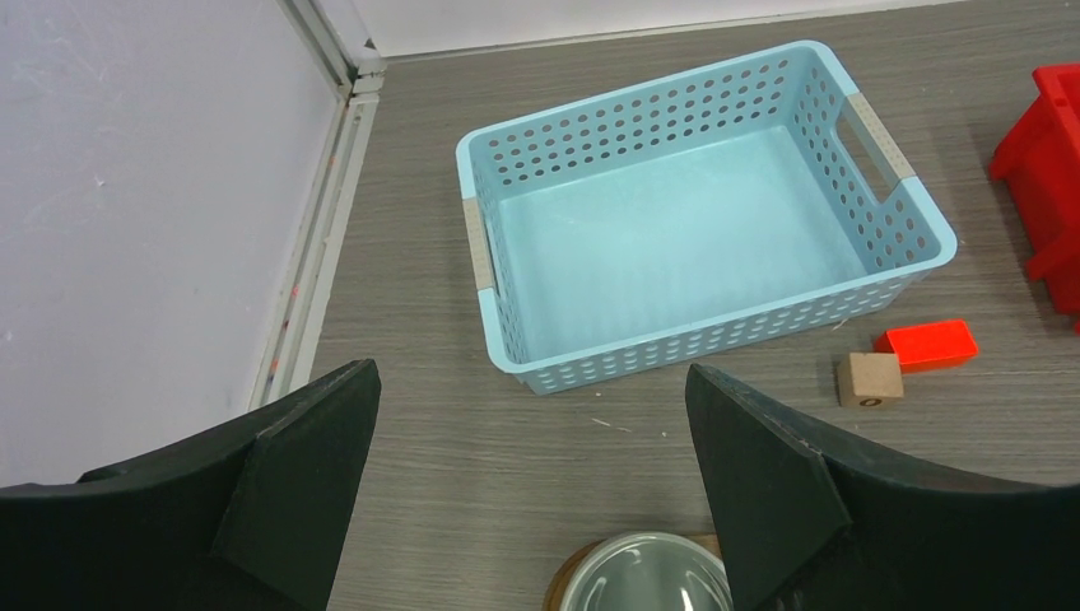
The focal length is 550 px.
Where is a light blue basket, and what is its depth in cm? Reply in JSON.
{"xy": [684, 232], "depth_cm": 45.7}
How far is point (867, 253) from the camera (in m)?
0.408
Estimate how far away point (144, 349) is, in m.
0.406
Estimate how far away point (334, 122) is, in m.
0.636
